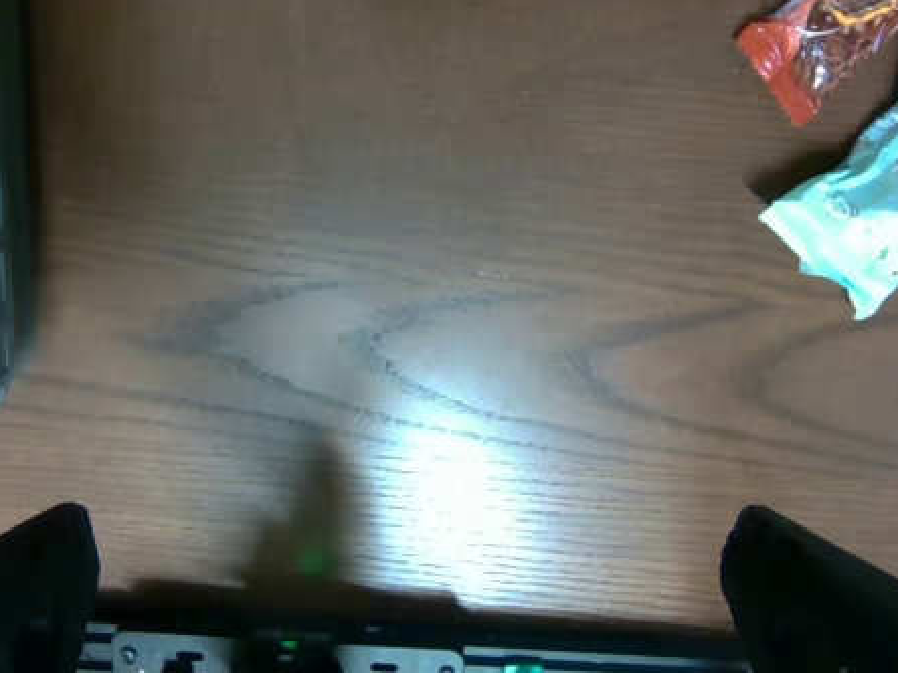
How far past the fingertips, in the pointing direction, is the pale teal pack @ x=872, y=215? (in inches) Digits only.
8.3

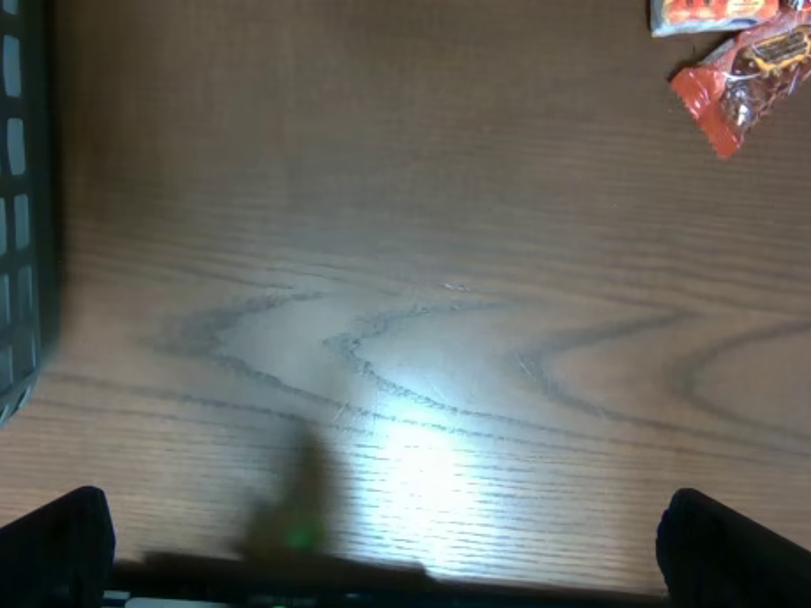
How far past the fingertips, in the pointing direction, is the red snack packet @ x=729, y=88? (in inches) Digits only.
9.8

